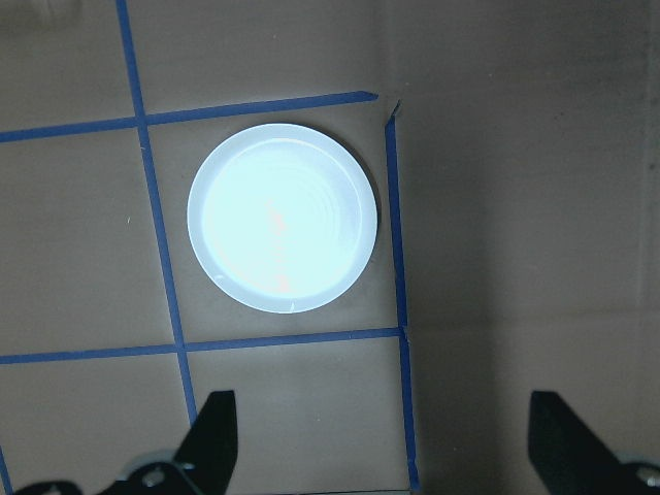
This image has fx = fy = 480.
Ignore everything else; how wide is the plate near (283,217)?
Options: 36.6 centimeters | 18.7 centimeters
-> 18.7 centimeters
